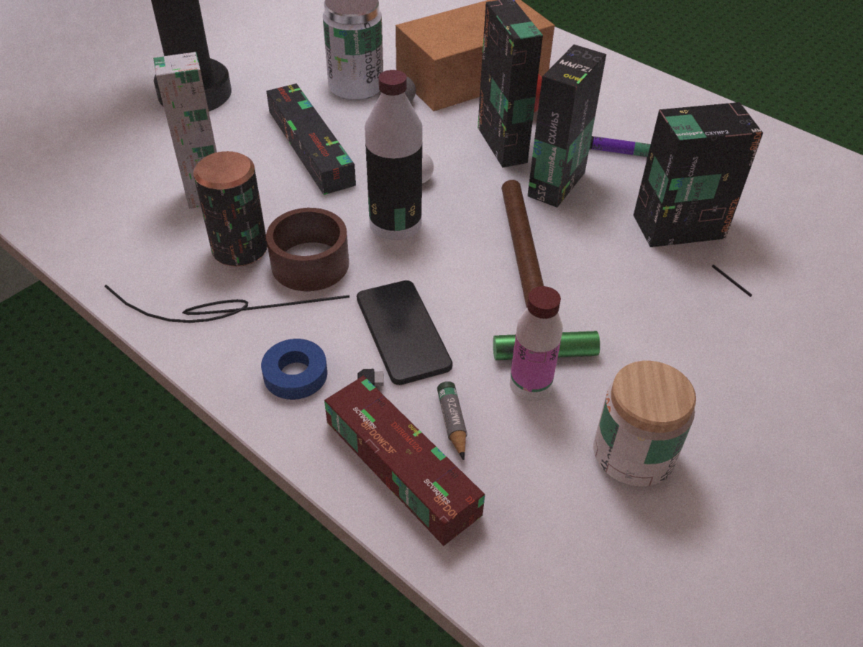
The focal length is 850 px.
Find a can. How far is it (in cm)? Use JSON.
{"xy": [231, 208], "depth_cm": 93.2}
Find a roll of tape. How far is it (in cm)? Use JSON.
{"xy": [296, 382], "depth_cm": 85.9}
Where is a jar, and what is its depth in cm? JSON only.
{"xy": [644, 423], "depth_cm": 73.4}
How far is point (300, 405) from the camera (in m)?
0.86
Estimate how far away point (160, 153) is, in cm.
114.8
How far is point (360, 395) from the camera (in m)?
0.82
